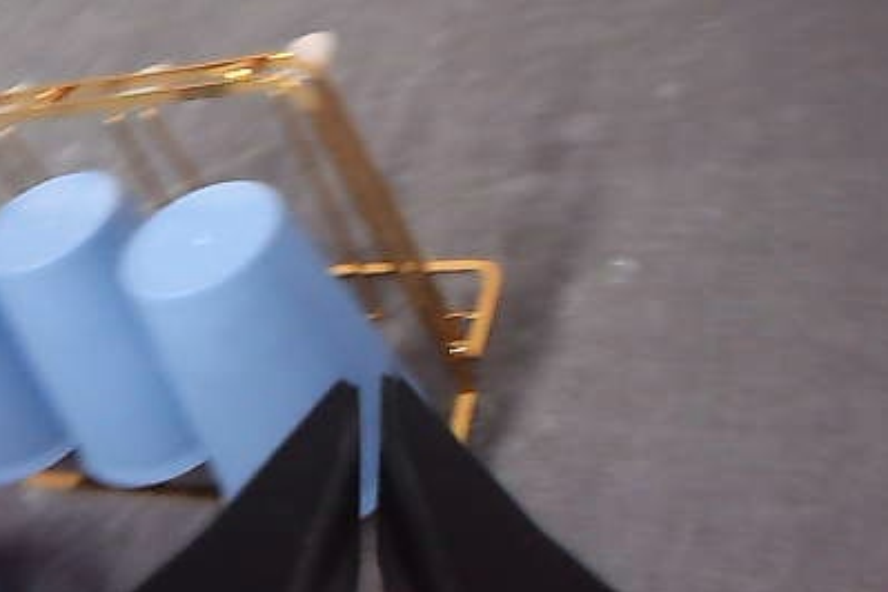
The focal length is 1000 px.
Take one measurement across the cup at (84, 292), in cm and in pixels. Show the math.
Physical span ≈ 12.5 cm
Endpoints: (32, 187), (176, 474)
Span in pixels = √((176 - 32)² + (474 - 187)²) = 321 px
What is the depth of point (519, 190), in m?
0.493
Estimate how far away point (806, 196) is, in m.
0.420
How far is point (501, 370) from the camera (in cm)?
41.9
